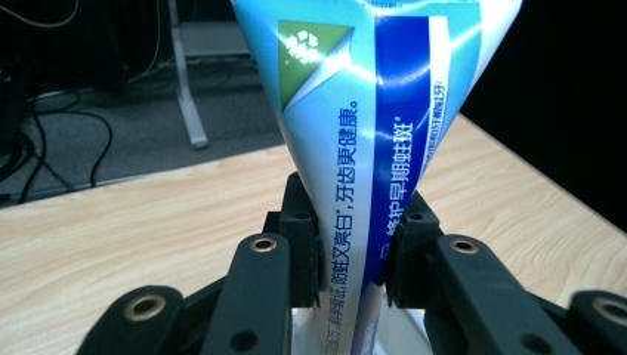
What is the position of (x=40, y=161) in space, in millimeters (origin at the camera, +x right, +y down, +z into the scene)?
(-1048, -61, 1221)

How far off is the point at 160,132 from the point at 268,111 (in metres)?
0.533

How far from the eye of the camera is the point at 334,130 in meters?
0.068

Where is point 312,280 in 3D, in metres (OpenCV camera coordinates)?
(0.000, 0.026, 0.080)

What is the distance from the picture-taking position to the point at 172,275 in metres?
0.317

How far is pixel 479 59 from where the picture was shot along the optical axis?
2.61 inches

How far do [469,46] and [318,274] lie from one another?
6.4 cm

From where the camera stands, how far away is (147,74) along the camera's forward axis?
1674 millimetres

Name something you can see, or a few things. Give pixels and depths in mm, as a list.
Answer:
- tube (354,148): 69 mm

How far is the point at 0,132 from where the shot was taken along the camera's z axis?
1173 millimetres

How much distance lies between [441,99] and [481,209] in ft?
1.427

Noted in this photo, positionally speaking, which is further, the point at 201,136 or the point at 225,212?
the point at 201,136

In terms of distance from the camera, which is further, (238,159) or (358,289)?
(238,159)

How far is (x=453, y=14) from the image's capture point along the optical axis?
63 mm

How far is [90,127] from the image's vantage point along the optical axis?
4.575 ft

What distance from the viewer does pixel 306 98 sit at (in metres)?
0.066

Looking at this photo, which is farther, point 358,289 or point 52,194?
point 52,194

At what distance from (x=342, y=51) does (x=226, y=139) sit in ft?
4.841
